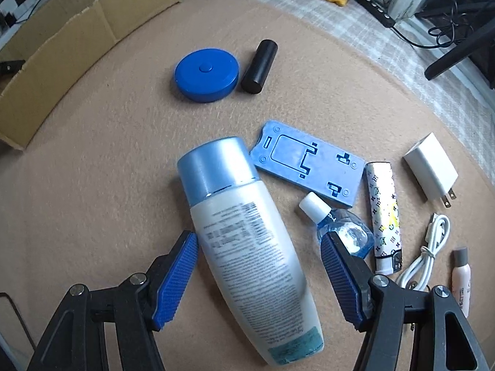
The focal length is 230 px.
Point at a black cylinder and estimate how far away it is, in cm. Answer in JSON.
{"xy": [256, 74], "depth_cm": 15.6}
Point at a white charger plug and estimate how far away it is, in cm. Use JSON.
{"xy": [427, 158], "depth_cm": 14.1}
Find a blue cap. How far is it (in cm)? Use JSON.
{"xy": [220, 164], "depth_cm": 11.5}
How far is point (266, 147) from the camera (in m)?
0.149
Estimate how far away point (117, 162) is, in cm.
14.2
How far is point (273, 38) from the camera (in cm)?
18.8
